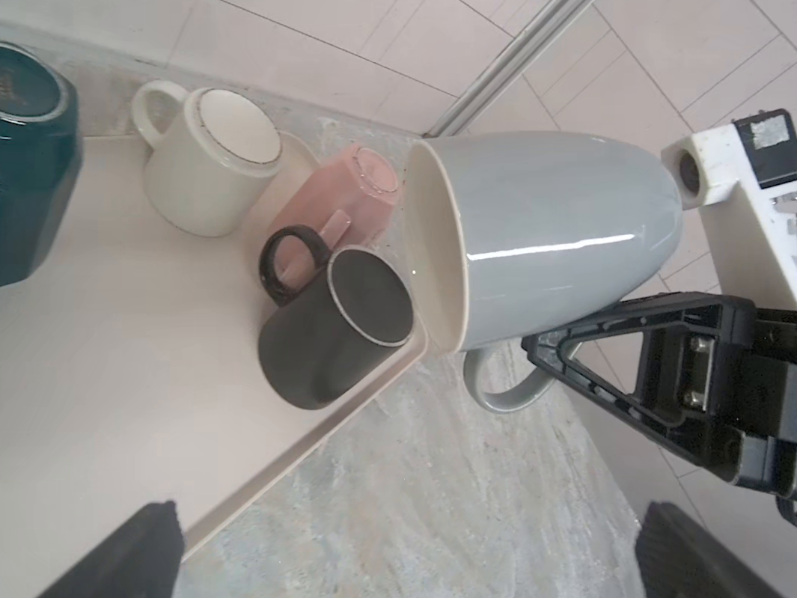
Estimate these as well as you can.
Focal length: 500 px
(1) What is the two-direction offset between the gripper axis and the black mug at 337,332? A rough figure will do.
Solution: Left 5 cm / down 12 cm
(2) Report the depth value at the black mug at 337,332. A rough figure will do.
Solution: About 33 cm
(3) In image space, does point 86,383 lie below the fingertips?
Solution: No
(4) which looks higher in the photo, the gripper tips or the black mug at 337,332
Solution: The black mug at 337,332
